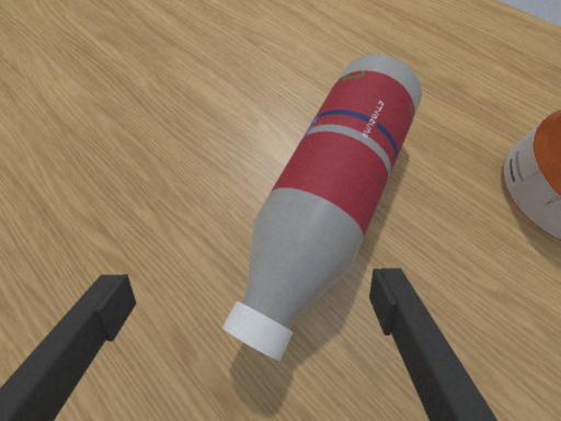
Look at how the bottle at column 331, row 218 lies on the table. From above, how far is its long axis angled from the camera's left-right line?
63°.

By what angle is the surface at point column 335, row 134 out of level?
14°.

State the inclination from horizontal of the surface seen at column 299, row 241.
23°.

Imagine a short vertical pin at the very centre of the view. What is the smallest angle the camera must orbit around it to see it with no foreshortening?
66°.

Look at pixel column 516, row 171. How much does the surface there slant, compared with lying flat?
90°.

